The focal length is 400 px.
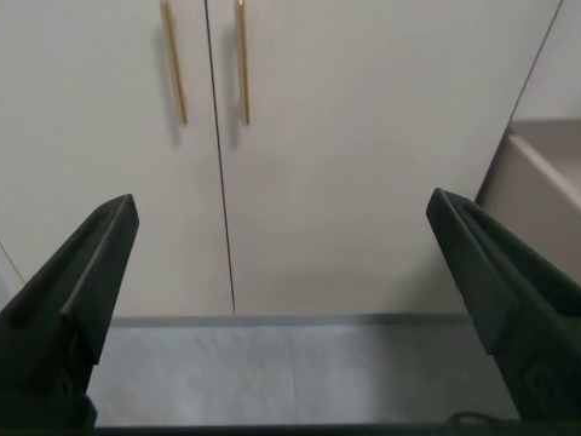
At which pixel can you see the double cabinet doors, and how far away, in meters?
[231, 121], 0.517 meters

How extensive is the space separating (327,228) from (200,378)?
0.427 metres

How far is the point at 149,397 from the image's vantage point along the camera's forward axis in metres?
0.764

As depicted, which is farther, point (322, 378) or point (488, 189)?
point (322, 378)

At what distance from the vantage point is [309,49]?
46.8 cm

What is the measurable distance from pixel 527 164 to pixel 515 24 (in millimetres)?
203

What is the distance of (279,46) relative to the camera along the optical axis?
462 mm

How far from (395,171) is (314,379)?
0.471m

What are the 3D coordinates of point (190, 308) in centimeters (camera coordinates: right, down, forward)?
(-19.8, 17.7, 76.1)

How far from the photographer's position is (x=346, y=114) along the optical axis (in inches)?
20.76

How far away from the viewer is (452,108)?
21.13 inches

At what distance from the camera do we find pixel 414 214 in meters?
0.653

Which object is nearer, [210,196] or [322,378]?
[210,196]

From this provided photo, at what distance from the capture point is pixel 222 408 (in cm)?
76.3

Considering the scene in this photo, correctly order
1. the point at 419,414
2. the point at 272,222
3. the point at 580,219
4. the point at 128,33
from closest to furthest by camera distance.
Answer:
the point at 128,33 < the point at 580,219 < the point at 272,222 < the point at 419,414

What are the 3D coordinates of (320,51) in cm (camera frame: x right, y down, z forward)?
(3.3, -19.7, 47.1)

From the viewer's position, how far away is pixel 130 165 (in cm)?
54.4

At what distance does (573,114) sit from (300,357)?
0.633m
